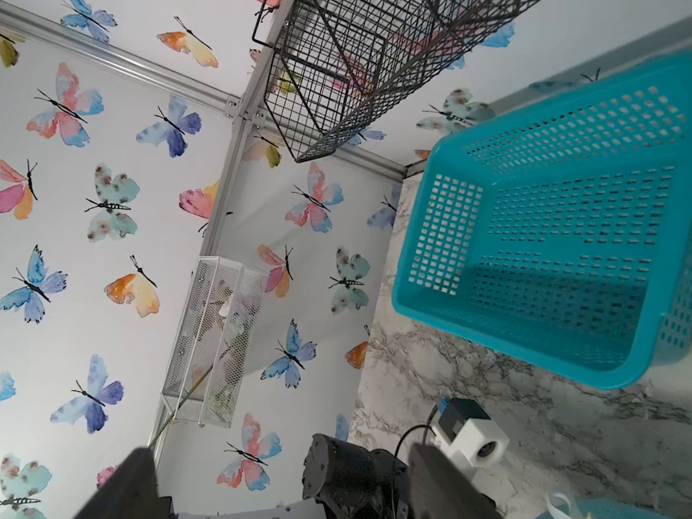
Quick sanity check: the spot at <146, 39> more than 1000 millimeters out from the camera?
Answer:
no
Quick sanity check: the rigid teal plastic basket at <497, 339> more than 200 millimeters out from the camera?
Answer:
yes
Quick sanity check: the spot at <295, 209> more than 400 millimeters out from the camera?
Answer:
yes
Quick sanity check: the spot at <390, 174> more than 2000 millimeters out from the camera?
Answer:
no
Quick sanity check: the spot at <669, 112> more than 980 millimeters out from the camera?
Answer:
no
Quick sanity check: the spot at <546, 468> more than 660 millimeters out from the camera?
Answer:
no
